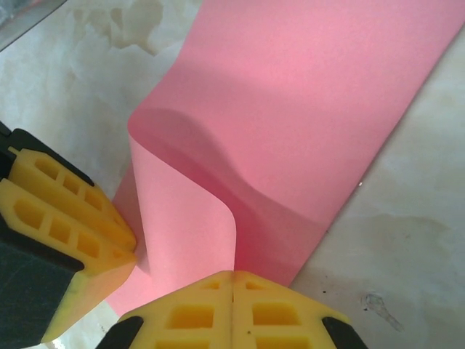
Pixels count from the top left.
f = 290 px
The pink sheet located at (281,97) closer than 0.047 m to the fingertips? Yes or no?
No

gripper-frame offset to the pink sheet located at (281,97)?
Right 0.017 m, up 0.053 m, forward 0.037 m

